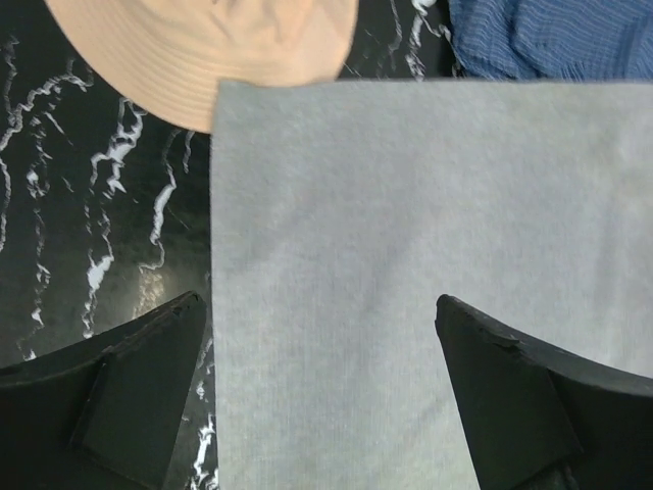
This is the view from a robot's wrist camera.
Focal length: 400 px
the straw hat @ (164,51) left or right of hand	Left
sideways offset of the cloth @ (368,199) from fingertips	Right: 3.8 centimetres
